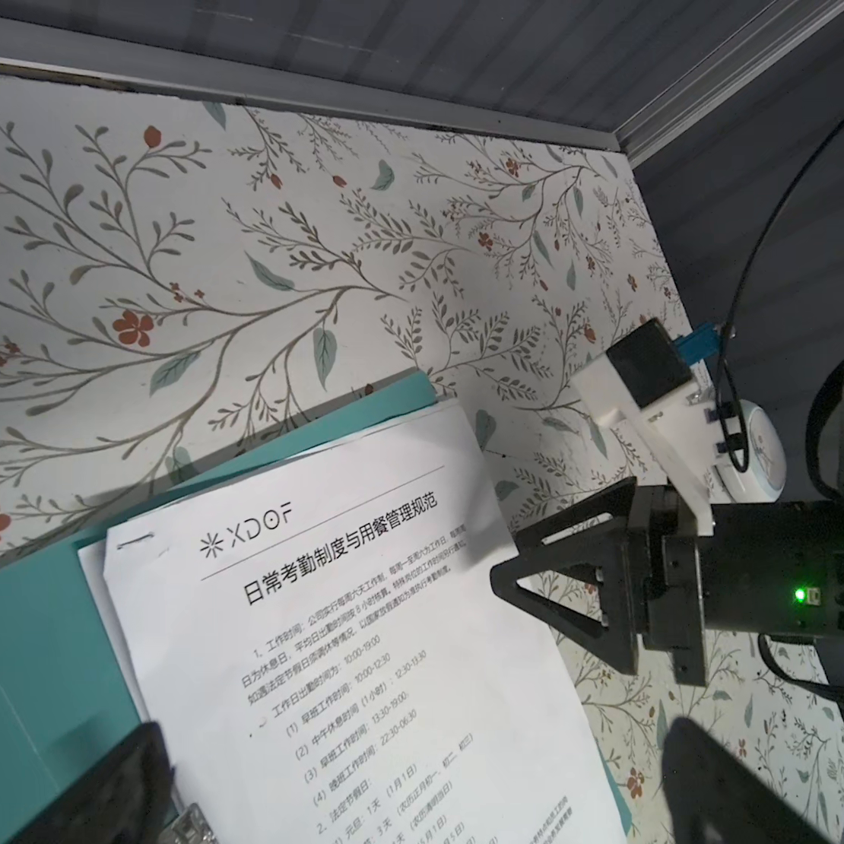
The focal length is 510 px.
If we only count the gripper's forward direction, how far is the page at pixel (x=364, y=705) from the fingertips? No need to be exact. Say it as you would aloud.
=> Eleven centimetres
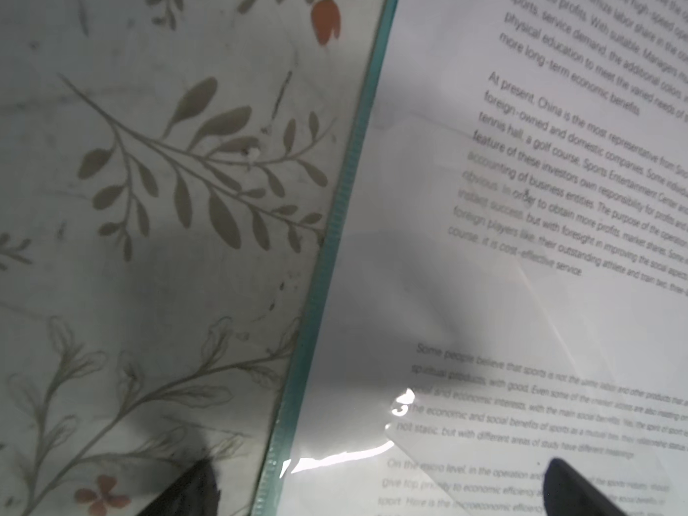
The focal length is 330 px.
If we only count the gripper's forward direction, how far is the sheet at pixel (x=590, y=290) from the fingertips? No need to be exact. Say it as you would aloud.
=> Five centimetres
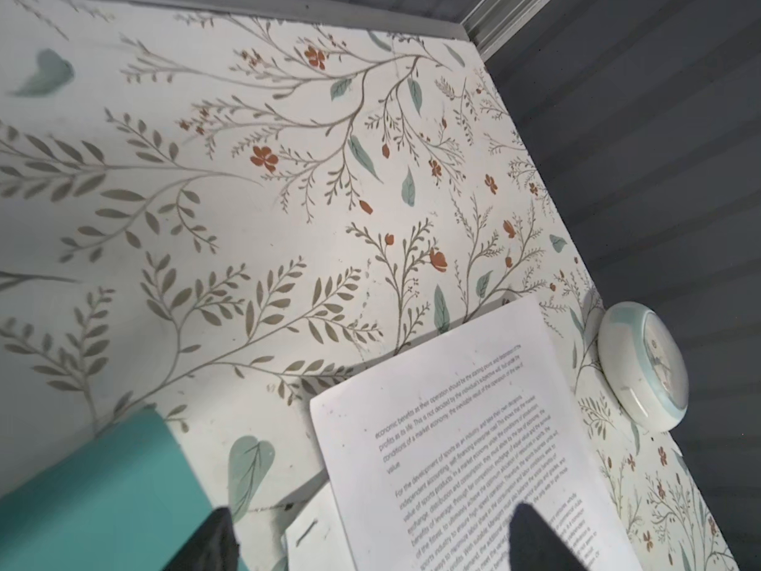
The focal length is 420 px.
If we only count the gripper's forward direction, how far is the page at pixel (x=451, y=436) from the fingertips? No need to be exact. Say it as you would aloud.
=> Twelve centimetres
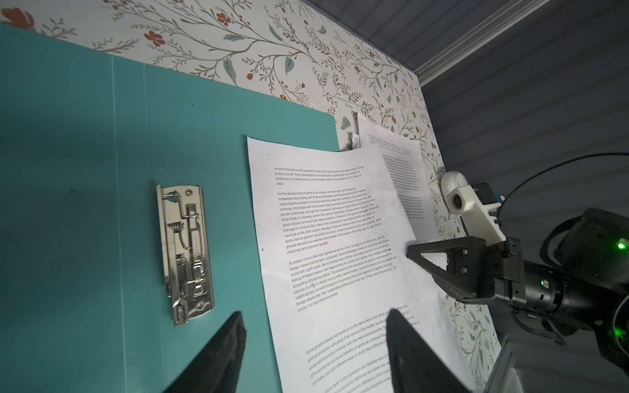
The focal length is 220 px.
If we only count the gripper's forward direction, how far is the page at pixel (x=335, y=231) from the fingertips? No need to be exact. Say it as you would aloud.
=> Eighteen centimetres
